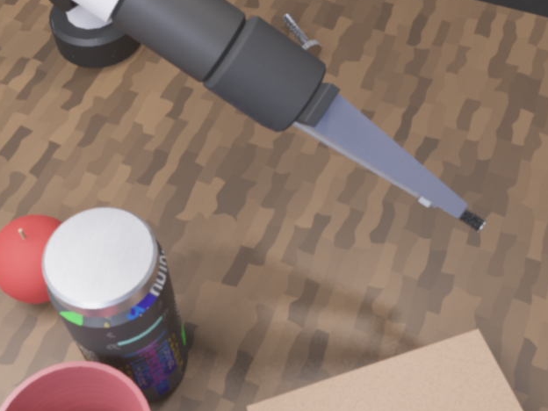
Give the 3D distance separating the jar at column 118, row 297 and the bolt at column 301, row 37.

approx. 0.362 m

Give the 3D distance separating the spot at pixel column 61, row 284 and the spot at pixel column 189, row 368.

approx. 0.158 m

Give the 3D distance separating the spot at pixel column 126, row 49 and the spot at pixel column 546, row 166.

approx. 0.364 m

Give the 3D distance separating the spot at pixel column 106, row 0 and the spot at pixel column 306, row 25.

approx. 0.341 m

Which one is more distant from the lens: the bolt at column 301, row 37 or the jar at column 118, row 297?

the bolt

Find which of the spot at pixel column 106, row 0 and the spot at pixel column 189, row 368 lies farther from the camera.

the spot at pixel column 189, row 368

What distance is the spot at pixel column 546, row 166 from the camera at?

approx. 0.593 m

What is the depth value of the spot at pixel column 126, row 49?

approx. 0.645 m

